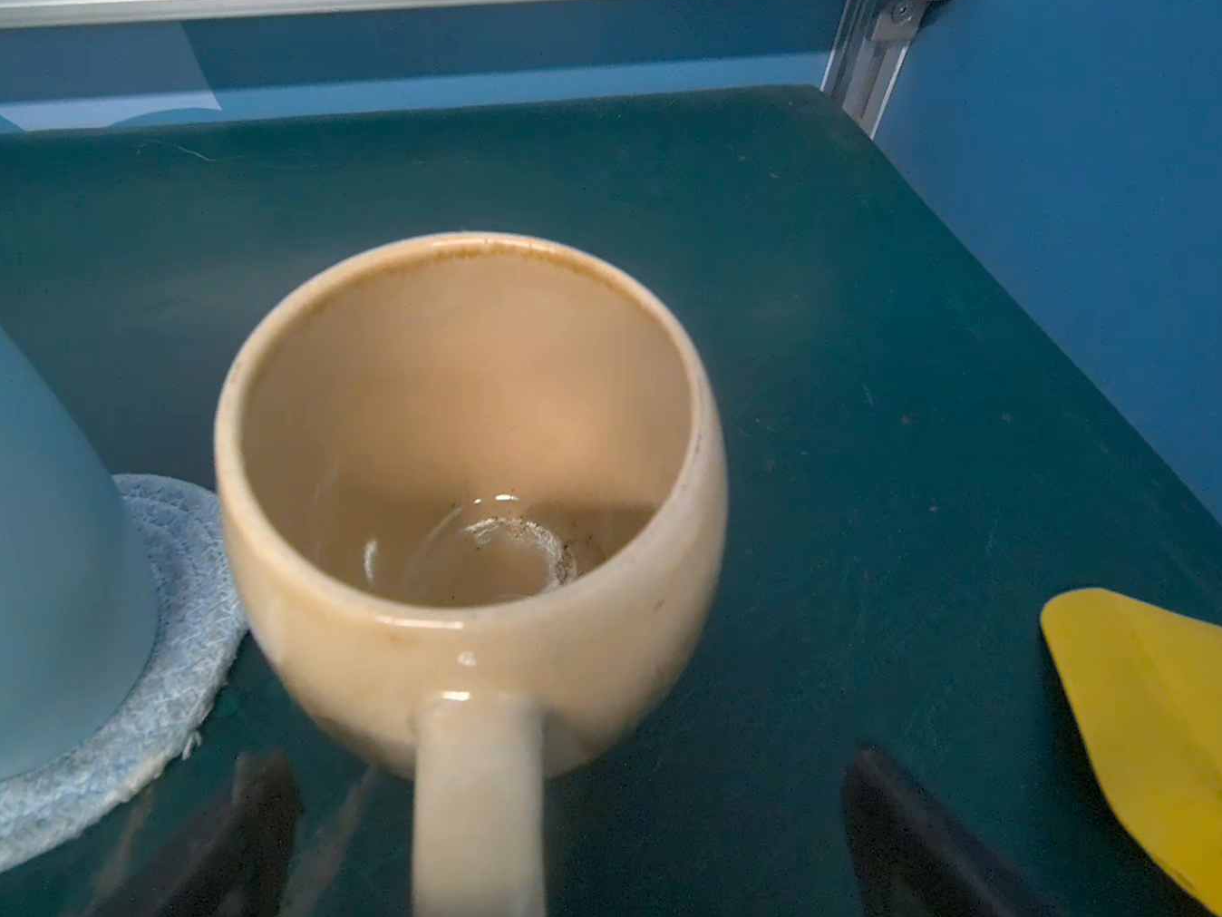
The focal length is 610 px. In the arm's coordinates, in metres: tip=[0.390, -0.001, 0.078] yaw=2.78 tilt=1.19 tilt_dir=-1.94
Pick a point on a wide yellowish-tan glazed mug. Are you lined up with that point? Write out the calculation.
Wide yellowish-tan glazed mug: pixel (473, 447)
Spot straight below the gripper: (547, 783)
Offset right in the image ≈ -0.020 m
Offset up in the image ≈ 0.087 m
Image right, in the arm's axes = (cos(yaw), sin(yaw)) = (cos(2.78), sin(2.78)) = (-0.935, 0.354)
Image up, in the arm's axes = (-sin(yaw), cos(yaw)) = (-0.354, -0.935)
Move = offset right × image right + offset up × image up = -0.020 × (-0.935, 0.354) + 0.087 × (-0.354, -0.935) = (-0.012, -0.088) m
Target = tip + move = (0.390, -0.001) + (-0.012, -0.088) = (0.378, -0.089) m
Distance to move = √((-0.012)² + (-0.088)²) = 0.089 m
Lined up (within 0.02 m)? 0.089 ≥ 0.02, so no
